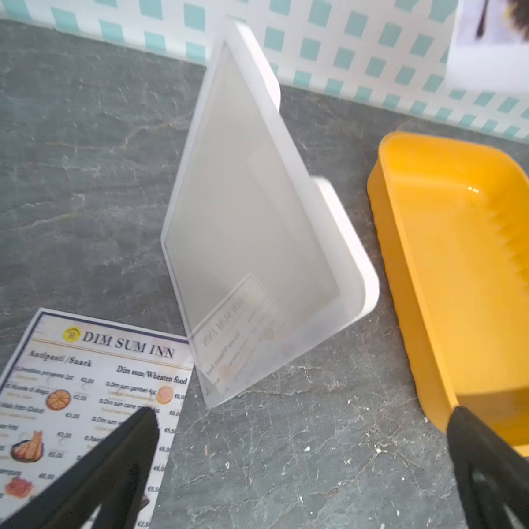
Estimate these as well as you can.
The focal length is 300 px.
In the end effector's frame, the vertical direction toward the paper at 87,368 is down.
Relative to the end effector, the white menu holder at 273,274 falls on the left.
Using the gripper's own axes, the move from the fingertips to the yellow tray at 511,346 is 274 mm right, 181 mm down and 229 mm forward.
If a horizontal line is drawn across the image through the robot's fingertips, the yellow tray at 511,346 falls above it.
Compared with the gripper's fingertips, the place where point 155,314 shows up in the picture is higher.
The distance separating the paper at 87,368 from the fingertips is 239 mm.
